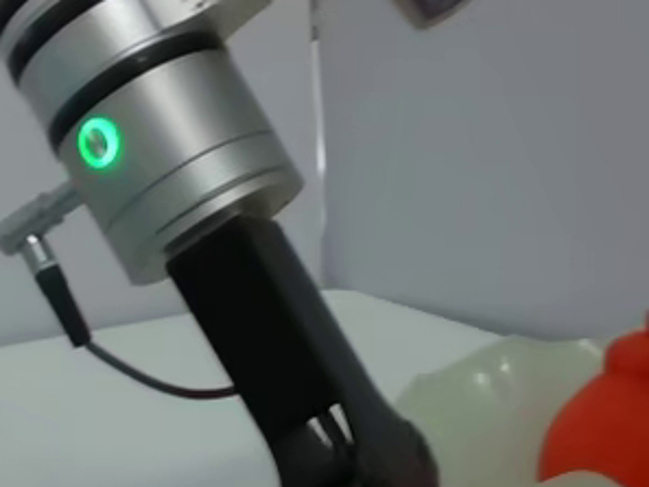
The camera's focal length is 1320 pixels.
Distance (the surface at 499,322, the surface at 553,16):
198 mm
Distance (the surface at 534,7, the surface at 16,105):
342 mm
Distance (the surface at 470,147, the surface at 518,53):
73 mm
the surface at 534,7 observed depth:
806 mm
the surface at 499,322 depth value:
869 mm
